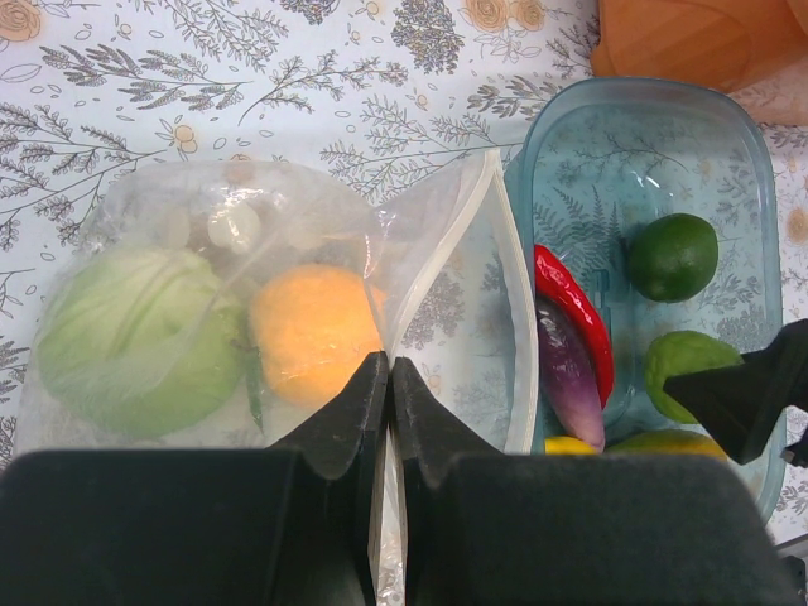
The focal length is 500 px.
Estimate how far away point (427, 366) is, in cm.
37.1
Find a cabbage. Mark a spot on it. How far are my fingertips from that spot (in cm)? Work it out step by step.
Where the fingertips would meet: pixel (389, 367), depth: about 14.9 cm
Cabbage: pixel (142, 347), depth: about 23.8 cm
Forward = object depth - fingertip depth = 23.8 - 14.9 = 8.9 cm
Right of the fingertips: about -12.1 cm
Down from the fingertips: about 0.1 cm
Straight-line distance = sqrt(forward^2 + right^2 + down^2) = sqrt(8.9^2 + (-12.1)^2 + 0.1^2) = 15.0 cm
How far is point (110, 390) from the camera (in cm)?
23.7
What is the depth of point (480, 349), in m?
0.39
